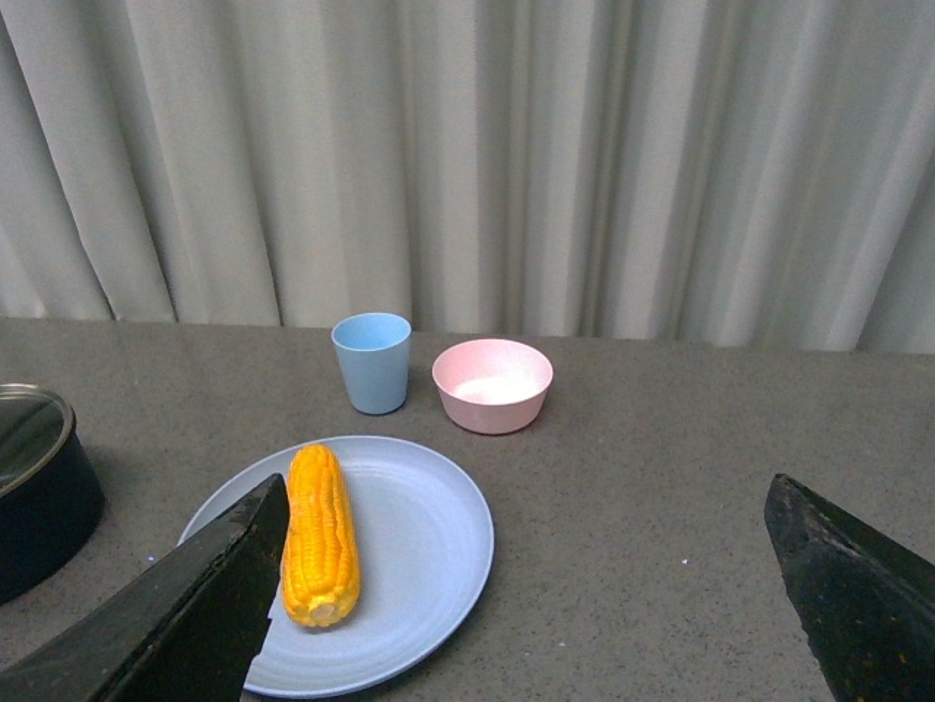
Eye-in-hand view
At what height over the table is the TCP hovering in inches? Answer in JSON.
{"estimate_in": 11.0}
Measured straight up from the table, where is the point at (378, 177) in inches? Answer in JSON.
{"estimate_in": 7.7}
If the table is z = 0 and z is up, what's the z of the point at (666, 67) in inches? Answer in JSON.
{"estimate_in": 12.1}
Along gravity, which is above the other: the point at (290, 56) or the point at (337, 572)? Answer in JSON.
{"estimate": "point at (290, 56)"}
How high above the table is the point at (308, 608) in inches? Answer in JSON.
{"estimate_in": 1.3}
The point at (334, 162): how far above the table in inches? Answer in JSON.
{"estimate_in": 8.4}
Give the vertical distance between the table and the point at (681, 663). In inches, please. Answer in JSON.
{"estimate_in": 0.0}
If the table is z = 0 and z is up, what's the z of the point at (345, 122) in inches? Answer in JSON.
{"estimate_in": 10.1}
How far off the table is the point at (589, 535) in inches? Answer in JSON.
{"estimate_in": 0.0}
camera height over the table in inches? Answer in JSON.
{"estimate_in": 13.7}
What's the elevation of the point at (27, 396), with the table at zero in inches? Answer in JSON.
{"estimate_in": 3.3}
